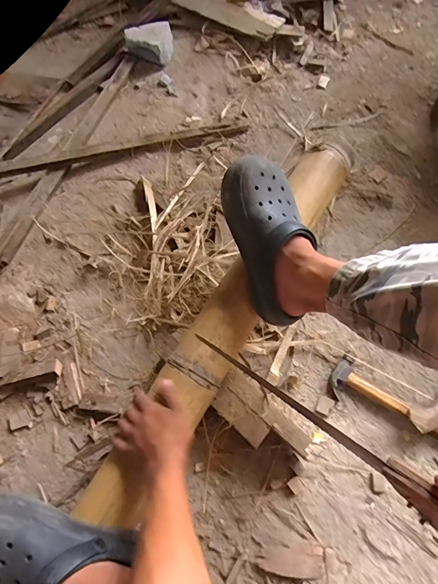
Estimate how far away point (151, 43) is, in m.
1.04
